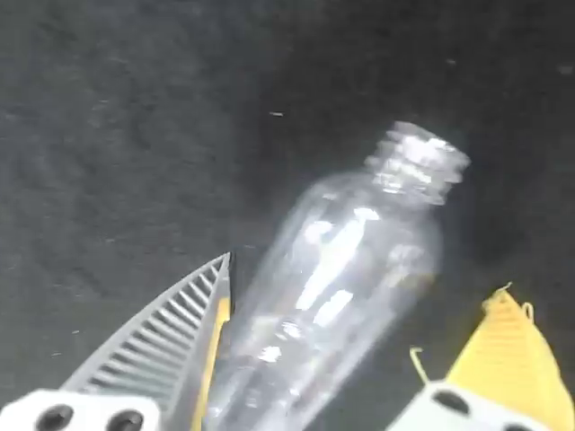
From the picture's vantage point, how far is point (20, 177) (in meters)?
0.16

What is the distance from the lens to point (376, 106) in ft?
0.39

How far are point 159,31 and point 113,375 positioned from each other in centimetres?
9.9

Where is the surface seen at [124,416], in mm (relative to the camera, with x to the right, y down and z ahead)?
(-26, 35, 70)

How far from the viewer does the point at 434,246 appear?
128mm

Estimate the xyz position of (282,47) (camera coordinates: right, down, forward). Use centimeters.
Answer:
(0.2, -4.8, 11.9)

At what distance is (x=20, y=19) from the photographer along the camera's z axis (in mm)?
136

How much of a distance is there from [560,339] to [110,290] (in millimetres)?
166

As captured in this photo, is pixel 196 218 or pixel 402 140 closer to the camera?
pixel 402 140

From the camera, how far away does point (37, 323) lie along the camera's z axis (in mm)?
188

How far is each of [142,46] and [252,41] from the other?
3.6 cm

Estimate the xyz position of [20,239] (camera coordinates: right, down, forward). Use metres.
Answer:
(-0.108, 0.012, 0.172)

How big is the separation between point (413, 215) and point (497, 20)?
5.5 centimetres

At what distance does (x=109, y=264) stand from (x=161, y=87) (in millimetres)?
76

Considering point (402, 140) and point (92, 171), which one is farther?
point (92, 171)

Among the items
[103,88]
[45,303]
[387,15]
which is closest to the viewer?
[387,15]

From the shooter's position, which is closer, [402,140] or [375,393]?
[402,140]

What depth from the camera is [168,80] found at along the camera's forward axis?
0.431ft

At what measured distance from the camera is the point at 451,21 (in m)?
0.11

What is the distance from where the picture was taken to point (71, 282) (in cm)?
17.4

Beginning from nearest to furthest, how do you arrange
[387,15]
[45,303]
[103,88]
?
[387,15] < [103,88] < [45,303]

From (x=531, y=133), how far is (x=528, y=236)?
0.03 m

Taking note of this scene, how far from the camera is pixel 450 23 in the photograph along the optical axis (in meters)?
0.11
